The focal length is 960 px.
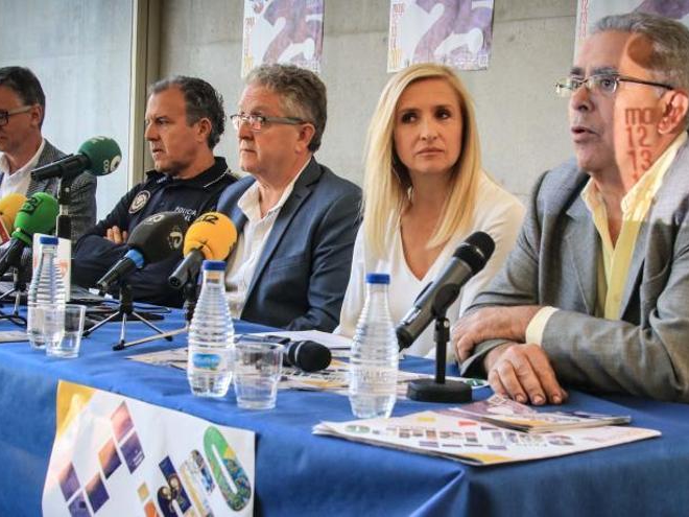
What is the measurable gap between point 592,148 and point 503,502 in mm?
940

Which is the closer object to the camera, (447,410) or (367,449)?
(367,449)

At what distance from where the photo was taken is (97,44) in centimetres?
589

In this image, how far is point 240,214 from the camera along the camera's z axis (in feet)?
10.3

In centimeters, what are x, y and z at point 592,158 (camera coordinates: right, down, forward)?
(47, -19, 182)

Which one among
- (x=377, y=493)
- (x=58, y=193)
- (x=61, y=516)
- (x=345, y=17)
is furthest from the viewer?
(x=345, y=17)

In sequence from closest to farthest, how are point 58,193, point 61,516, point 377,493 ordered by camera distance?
point 377,493, point 61,516, point 58,193

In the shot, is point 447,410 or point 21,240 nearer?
point 447,410

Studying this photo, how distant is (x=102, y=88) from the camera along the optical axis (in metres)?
5.85

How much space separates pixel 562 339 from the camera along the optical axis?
1.59 metres

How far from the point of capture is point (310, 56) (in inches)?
184

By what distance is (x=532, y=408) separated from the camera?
1454 mm

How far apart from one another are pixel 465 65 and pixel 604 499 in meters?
2.98

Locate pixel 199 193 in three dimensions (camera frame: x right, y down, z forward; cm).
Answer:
(-53, -24, 354)

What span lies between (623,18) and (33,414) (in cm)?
133

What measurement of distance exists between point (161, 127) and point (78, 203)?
20.2 inches

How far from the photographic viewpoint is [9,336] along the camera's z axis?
2.10 meters

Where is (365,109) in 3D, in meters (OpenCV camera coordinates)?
(0.10, -0.69, 4.44)

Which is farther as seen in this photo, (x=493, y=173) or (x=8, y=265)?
(x=493, y=173)

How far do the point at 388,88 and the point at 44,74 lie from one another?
423 cm

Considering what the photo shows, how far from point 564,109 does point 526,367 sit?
2251mm

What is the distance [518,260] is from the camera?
1.94 metres

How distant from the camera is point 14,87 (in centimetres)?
417
